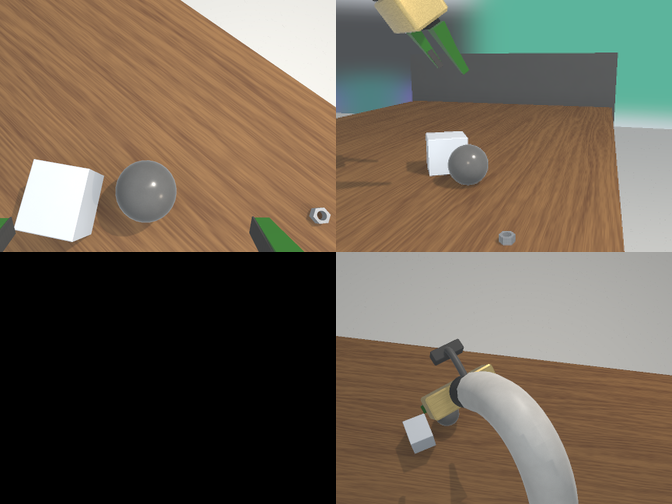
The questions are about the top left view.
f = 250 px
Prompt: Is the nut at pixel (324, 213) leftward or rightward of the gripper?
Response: right

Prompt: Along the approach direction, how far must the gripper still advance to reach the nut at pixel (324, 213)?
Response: around 13.7 centimetres

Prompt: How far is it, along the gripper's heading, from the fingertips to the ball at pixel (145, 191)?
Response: around 10.8 centimetres

